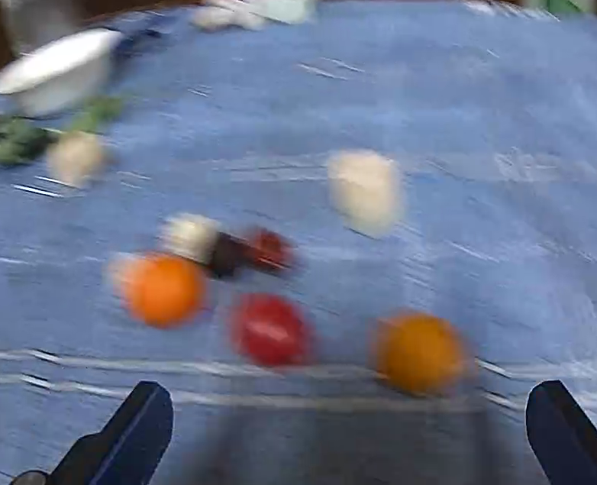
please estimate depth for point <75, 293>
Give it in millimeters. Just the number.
220
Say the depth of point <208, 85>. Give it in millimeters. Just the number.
380
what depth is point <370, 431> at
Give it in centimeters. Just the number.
14.9
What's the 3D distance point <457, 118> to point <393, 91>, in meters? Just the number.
0.060
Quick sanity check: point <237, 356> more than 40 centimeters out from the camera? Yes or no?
no
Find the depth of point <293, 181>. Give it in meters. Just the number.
0.262
